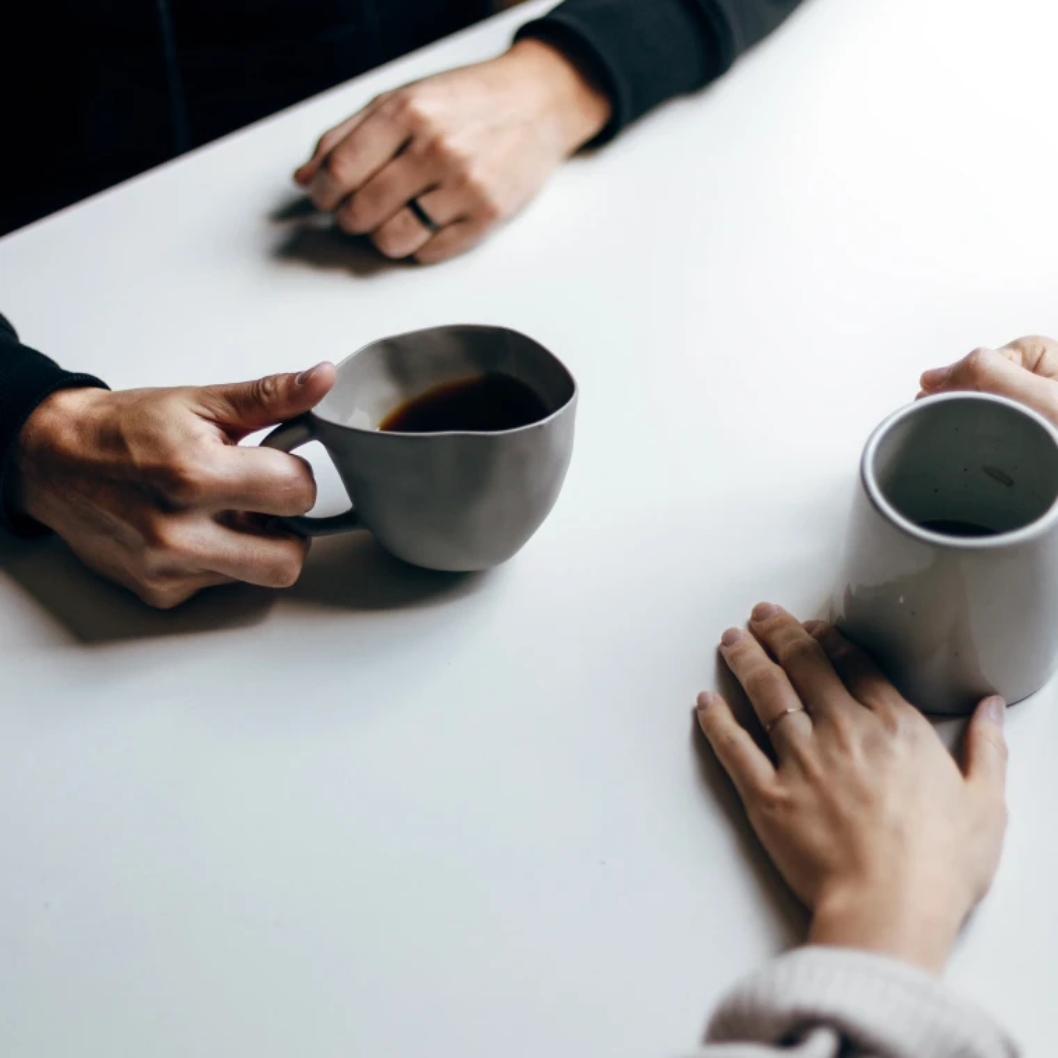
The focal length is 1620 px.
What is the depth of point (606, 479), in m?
0.761
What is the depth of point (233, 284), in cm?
88.1
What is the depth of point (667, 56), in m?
0.951
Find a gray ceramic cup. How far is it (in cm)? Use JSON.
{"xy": [441, 468], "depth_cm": 65.4}
